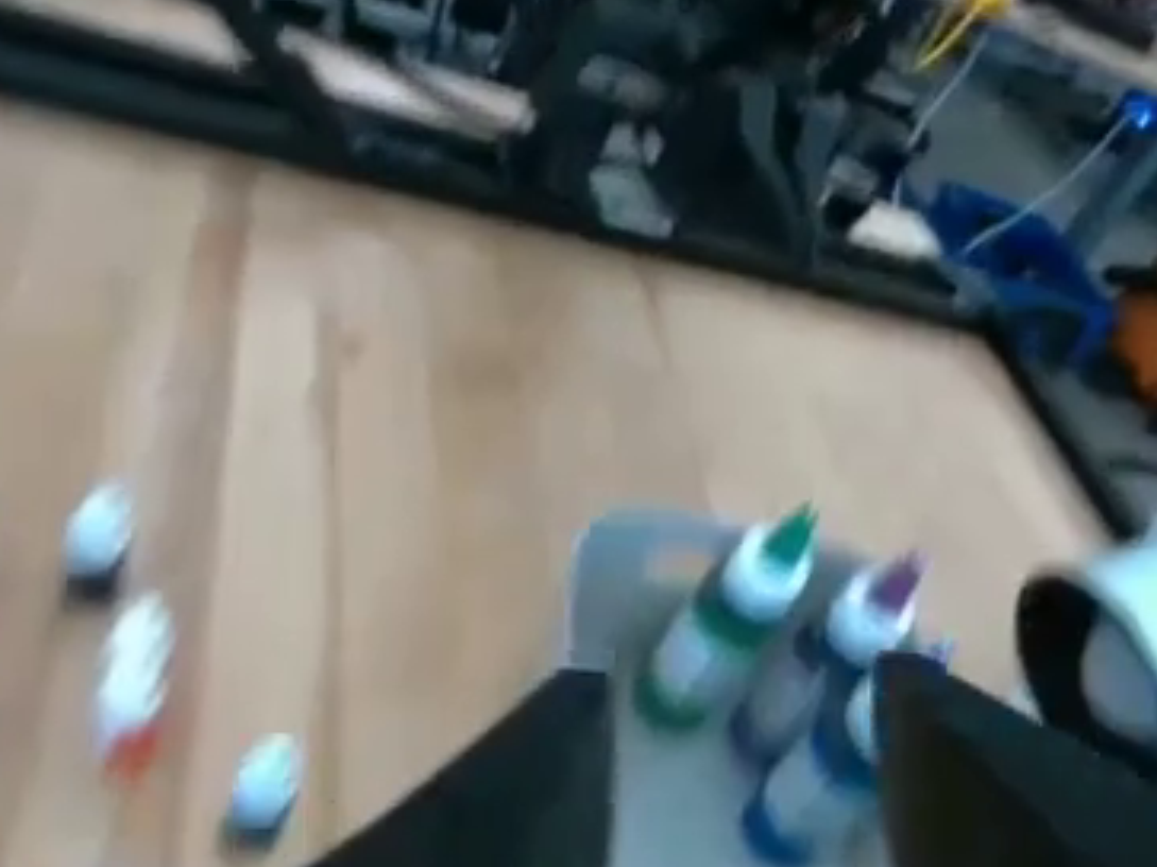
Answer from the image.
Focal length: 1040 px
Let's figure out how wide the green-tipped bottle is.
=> 3.0 cm
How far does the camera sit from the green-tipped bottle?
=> 39.7 cm
